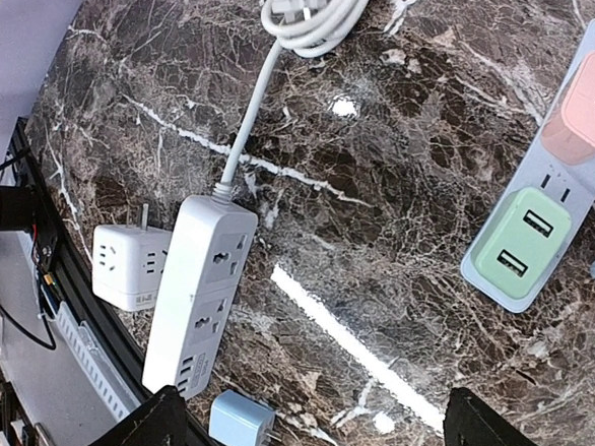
In the pointing direction, the distance still to close between the jaws and the pink charger near 594,100 is 5.3 cm.
To bring the fingertips to the small blue charger near 242,424, the gripper must move 5.4 cm to the left, 13.1 cm down and 7.8 cm forward.
Of the green charger near 518,243 and the white cube adapter near 124,265, the fingertips are closer to the green charger.
For the TCP to aim directly at the pink charger near 594,100, the required in-plane correction is 11.1 cm to the right and 9.2 cm up.
From the hand's current position, the blue power strip near 564,187 is to the right.
Depth-wise, along the approach, the blue power strip near 564,187 lies in front of the fingers by 7.7 cm.
Right now, the white power strip near 198,295 is 13.6 cm from the gripper tips.
